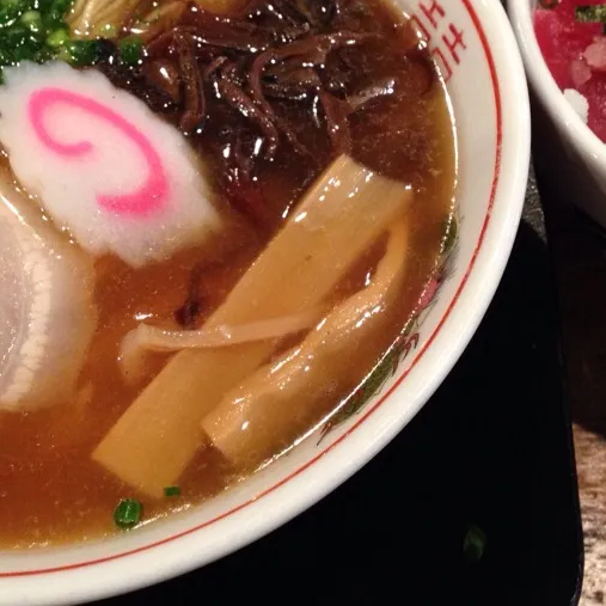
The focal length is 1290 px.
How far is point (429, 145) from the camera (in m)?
0.31
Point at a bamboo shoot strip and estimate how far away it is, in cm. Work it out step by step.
Position in the image: (250, 299)
Edges: (118, 476), (377, 175)
Size in pixels = sqrt((377 - 118)^2 + (476 - 175)^2) = 397 px
Actual size ≈ 8.8 cm
Depth = focal length * actual size / size in pixels = 1290 * 8.8 / 397 = 28.6 cm
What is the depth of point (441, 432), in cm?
29.2
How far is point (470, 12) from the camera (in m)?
0.29
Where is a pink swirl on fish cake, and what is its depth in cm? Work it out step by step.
Position in the image: (77, 150)
Edges: (37, 90), (165, 204)
Size in pixels = sqrt((165 - 37)^2 + (204 - 90)^2) = 171 px
Actual size ≈ 4.1 cm
Depth = focal length * actual size / size in pixels = 1290 * 4.1 / 171 = 30.9 cm
